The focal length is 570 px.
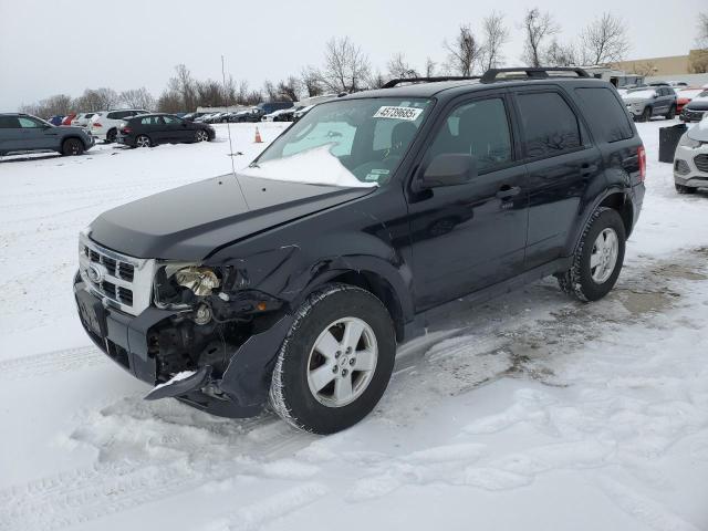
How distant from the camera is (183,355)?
9.14 feet

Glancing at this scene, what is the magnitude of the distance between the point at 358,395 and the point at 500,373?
3.66 feet

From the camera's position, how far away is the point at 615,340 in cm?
422

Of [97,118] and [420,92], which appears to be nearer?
[420,92]

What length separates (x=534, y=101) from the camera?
14.2 feet

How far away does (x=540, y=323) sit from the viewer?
15.1ft

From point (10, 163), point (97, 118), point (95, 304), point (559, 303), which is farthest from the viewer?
point (97, 118)

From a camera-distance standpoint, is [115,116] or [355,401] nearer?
[355,401]

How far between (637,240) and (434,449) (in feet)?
16.9

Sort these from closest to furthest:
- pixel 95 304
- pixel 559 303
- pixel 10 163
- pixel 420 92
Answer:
pixel 95 304 < pixel 420 92 < pixel 559 303 < pixel 10 163

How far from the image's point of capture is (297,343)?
2.87 metres

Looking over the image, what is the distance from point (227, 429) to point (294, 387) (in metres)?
0.61

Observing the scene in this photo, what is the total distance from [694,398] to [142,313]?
3088 mm

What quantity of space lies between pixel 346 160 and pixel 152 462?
213 centimetres

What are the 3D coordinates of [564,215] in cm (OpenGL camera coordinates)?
(164, 39, -445)

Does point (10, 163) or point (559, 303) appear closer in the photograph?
point (559, 303)

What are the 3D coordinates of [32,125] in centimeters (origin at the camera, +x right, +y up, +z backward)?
(-1055, 459, -1875)

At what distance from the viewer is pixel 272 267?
279 cm

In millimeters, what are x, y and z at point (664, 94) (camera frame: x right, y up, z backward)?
(13378, 7368, -24625)

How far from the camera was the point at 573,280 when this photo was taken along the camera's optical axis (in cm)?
480

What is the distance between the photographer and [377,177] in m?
3.46

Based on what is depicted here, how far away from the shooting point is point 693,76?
63.8m

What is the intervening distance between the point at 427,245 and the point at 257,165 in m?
1.68
